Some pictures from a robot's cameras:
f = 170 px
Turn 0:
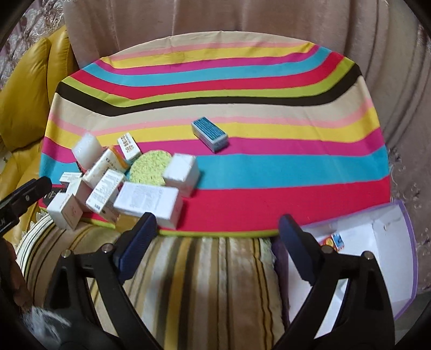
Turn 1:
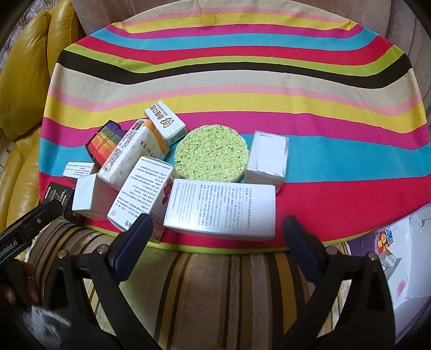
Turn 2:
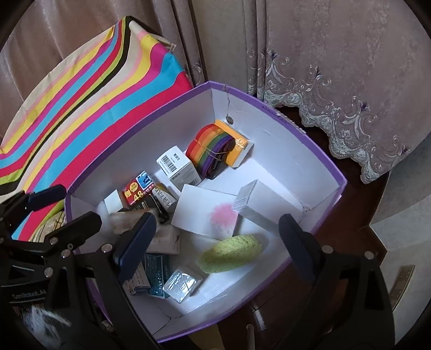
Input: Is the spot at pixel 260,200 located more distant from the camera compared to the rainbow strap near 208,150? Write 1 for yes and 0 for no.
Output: 0
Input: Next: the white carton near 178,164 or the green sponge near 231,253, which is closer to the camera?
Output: the green sponge
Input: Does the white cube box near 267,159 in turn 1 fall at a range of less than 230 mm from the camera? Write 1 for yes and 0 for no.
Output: 1
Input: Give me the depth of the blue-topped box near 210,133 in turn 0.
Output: 273 mm
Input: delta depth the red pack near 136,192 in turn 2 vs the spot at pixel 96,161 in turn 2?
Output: 63 mm
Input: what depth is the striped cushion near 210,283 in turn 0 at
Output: 132 mm
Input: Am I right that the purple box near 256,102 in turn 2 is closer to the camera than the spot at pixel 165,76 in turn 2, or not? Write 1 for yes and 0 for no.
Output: 1
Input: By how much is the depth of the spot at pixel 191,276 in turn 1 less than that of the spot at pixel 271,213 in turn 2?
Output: 79 mm
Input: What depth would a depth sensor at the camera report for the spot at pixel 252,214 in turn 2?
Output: 198 mm
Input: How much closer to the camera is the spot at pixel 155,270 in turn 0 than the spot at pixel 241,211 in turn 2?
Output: 67 mm
